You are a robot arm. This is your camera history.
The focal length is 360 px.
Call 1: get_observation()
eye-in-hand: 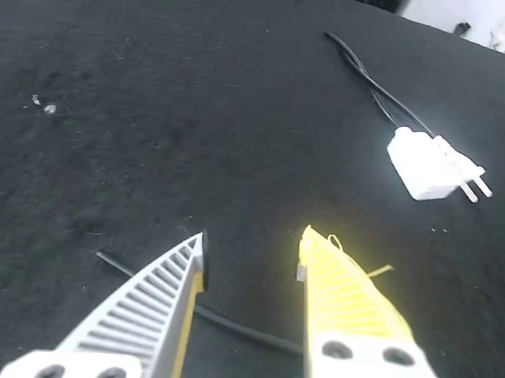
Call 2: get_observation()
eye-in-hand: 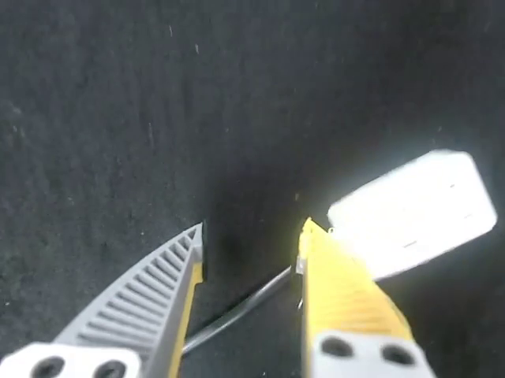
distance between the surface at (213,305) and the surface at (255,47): 9.9 centimetres
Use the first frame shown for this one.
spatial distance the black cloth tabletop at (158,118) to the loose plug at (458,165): 20.9 centimetres
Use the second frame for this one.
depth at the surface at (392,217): 12.6 centimetres
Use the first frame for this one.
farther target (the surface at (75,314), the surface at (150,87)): the surface at (150,87)
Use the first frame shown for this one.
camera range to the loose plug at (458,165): 25.2 centimetres
